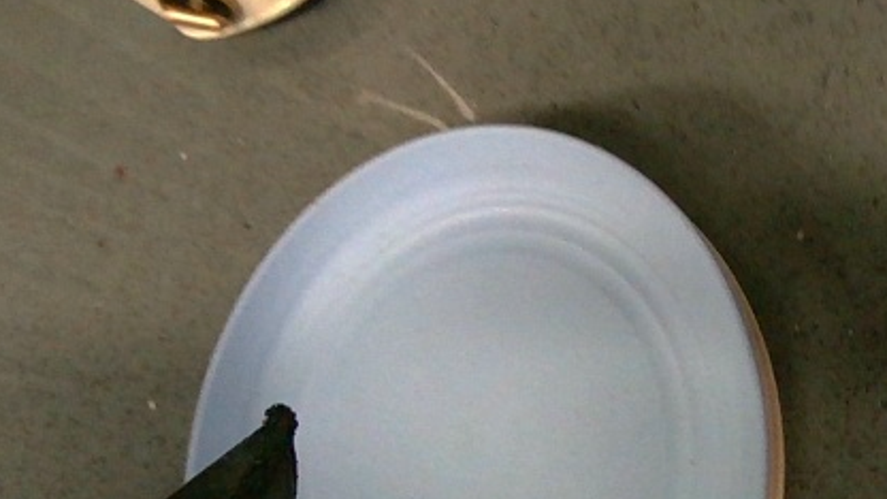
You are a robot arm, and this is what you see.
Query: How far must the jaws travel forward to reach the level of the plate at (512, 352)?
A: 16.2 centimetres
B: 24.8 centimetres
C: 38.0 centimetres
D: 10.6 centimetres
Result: A
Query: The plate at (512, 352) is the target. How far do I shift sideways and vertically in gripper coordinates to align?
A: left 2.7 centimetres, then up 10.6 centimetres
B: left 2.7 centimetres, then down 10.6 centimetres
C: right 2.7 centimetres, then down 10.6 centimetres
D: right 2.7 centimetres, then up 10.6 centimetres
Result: B
